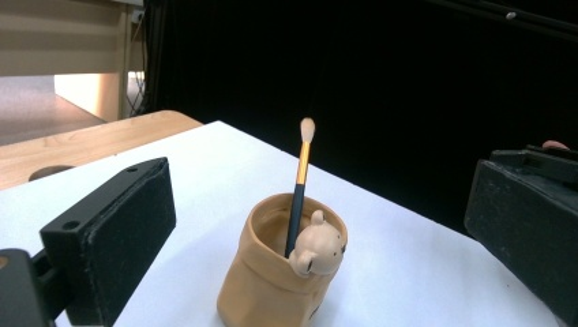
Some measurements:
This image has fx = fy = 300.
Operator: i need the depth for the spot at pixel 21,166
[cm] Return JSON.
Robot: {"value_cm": 30.3}
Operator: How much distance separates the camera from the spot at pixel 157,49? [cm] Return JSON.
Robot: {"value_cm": 127.0}
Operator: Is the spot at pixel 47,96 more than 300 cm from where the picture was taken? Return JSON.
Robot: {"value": false}
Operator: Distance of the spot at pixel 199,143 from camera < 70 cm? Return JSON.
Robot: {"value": true}
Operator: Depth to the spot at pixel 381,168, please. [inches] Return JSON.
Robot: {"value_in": 41.2}
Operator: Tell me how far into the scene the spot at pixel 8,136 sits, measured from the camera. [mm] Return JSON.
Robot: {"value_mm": 1412}
